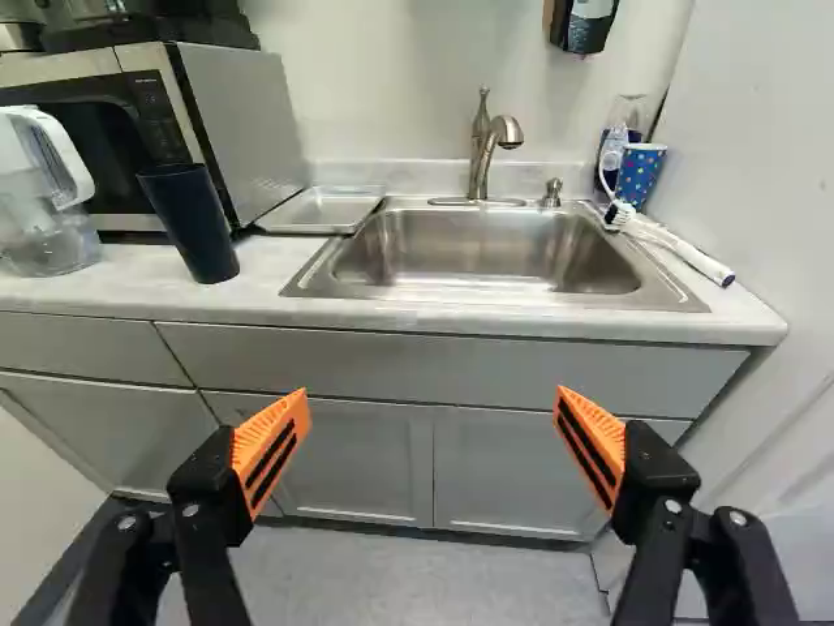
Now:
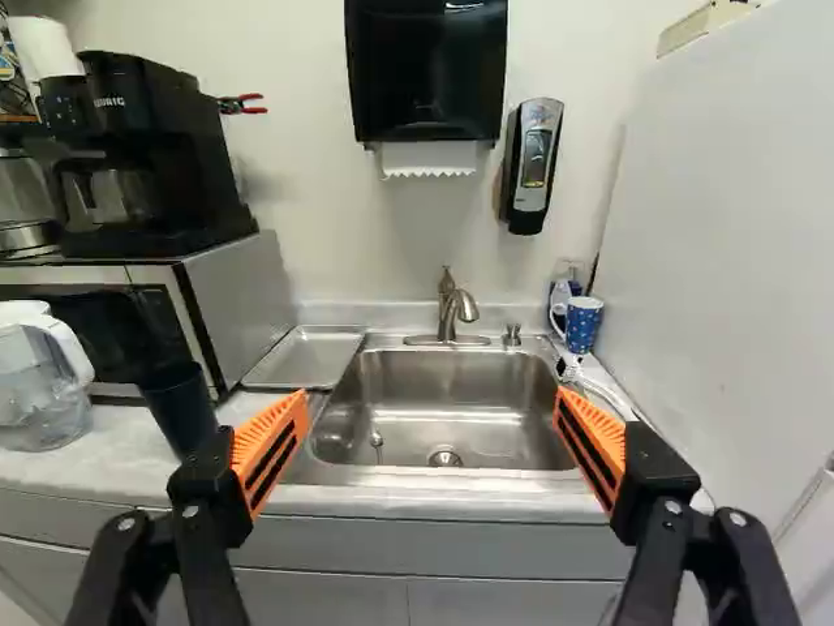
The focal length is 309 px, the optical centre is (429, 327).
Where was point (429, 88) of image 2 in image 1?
out of view
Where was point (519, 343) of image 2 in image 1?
[558, 205]
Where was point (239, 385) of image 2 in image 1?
[253, 226]
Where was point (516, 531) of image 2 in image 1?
[554, 352]
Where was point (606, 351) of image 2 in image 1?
[661, 207]
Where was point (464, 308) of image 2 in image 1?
[506, 131]
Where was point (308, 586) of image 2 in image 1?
[332, 413]
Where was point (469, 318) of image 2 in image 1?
[512, 140]
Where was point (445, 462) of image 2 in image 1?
hidden
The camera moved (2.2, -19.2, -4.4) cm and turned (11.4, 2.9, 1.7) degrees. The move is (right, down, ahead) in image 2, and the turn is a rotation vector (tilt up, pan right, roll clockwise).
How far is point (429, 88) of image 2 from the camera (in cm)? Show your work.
In image 1: out of view, so can't triangulate
Estimated depth: about 51.9 cm
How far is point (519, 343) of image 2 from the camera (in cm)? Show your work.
In image 1: (558, 205)
Lens distortion: small
Corrected for the turn = (558, 205) rotated by (-11.4, -2.9, -1.7) degrees = (531, 270)
Parallax in y = 270 - 343 = -73 px
Pixels from centre = 270 - 327 = -57 px
Depth = (focal length * move down - pixels from centre * move ahead) / parallax = (309 * (-19.2) - (-57) * (-4.4)) / (-73) = (-5932.8 - 250.8) / (-73) = -6183.6 / (-73) = 84.7 cm
